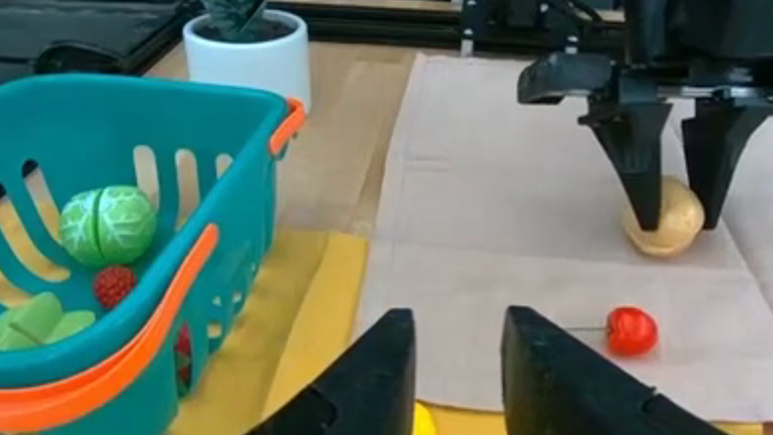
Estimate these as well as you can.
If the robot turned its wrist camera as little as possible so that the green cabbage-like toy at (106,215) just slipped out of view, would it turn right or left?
right
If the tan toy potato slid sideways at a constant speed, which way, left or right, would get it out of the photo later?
left
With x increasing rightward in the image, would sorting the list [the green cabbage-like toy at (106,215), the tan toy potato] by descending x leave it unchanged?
no
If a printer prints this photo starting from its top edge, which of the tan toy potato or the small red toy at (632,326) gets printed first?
the tan toy potato
